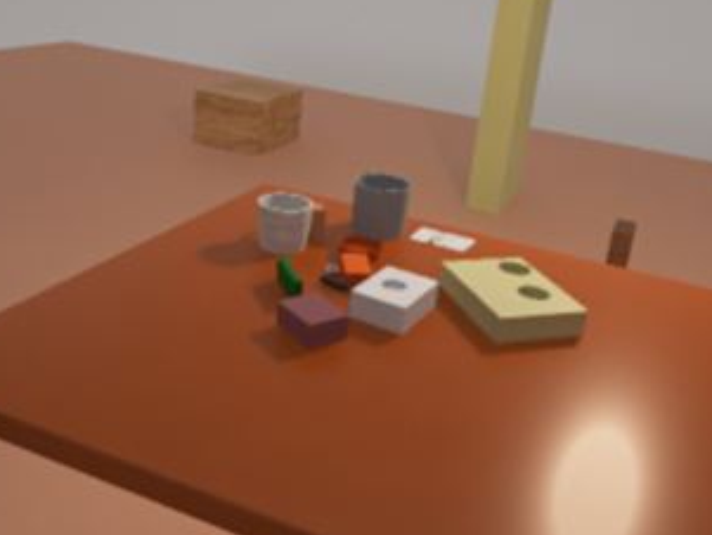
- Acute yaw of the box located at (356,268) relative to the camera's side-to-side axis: 84°
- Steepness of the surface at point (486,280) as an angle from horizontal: 1°
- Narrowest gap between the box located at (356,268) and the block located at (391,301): 2 cm
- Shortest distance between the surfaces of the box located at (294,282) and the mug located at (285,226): 7 cm
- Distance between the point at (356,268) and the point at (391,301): 13 cm
